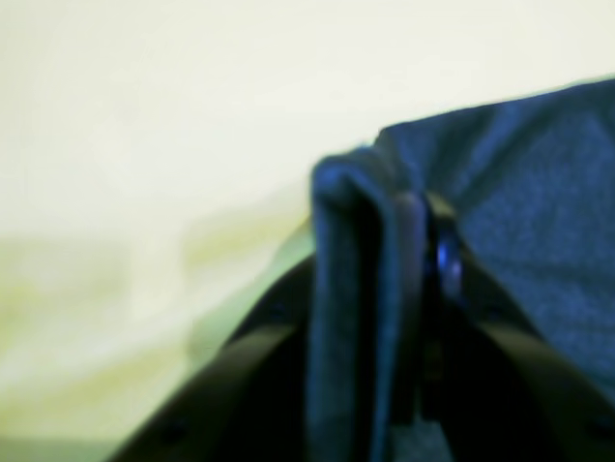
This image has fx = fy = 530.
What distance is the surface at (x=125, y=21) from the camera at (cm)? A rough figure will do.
Close to 18 cm.
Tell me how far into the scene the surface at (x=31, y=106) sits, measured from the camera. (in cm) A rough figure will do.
The camera is 16 cm from the surface at (x=31, y=106).
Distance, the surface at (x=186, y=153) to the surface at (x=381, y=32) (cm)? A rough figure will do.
Best guess: 9 cm.
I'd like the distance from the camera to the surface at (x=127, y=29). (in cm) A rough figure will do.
The surface at (x=127, y=29) sits about 18 cm away.
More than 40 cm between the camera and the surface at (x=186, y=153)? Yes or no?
no
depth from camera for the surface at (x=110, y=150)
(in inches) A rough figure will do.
Somewhere near 6 in.
